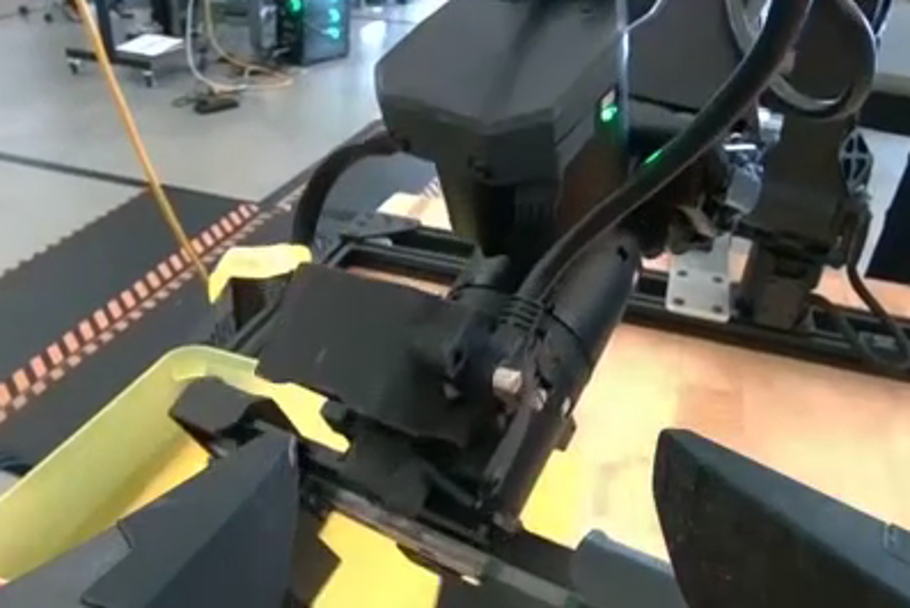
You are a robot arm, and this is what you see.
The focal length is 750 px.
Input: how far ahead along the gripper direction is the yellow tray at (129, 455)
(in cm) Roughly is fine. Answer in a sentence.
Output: Along where the gripper points, the separation between its tips and the yellow tray at (129, 455) is 28 cm.
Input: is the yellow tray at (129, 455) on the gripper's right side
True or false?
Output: false
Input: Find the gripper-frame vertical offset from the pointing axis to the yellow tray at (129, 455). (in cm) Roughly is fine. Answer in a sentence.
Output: The gripper's vertical error to the yellow tray at (129, 455), expressed in its own frame, is 15 cm down.
